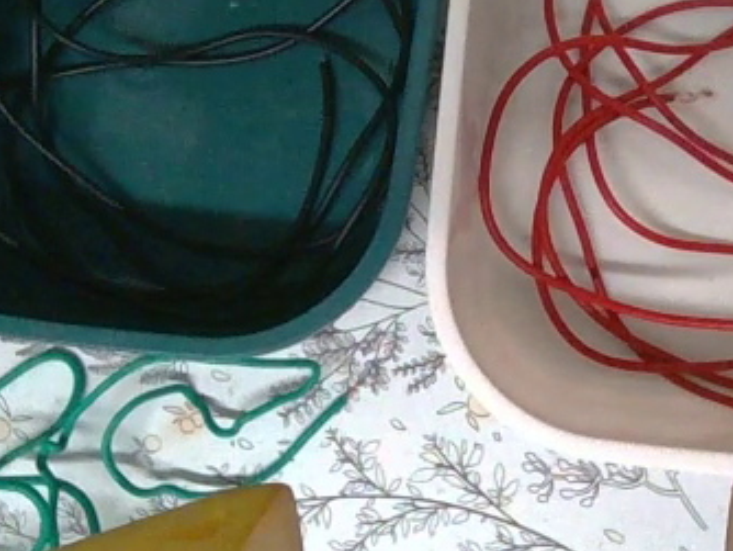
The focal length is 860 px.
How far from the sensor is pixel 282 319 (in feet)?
0.921

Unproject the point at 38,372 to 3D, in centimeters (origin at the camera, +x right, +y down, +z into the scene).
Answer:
(-10.7, 3.1, 30.8)

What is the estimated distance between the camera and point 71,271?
0.300 meters

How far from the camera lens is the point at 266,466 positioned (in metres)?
0.291

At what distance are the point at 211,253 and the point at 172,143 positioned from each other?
0.137 ft

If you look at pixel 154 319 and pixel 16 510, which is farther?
pixel 16 510

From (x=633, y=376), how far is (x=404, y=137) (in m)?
0.109

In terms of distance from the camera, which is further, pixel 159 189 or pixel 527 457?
pixel 159 189

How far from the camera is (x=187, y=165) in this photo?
0.303m

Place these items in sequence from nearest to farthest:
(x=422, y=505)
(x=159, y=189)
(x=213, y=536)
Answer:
1. (x=213, y=536)
2. (x=422, y=505)
3. (x=159, y=189)

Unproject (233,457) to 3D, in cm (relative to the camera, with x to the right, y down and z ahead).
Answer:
(-4.2, 5.8, 29.3)

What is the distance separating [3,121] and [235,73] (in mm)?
79

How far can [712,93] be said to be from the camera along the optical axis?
0.892 ft

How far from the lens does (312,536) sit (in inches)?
11.26

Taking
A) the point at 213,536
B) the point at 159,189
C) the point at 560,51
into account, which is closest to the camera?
the point at 213,536

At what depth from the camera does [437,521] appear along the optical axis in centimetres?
27.9

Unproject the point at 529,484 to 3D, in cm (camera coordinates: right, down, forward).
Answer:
(5.2, 6.6, 27.5)

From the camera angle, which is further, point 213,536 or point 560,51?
point 560,51

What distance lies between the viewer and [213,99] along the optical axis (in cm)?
30.4

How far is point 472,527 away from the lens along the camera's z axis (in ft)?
0.908

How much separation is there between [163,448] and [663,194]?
0.602 feet

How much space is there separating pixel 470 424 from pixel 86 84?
17.7 centimetres

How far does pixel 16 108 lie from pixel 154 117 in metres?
0.046
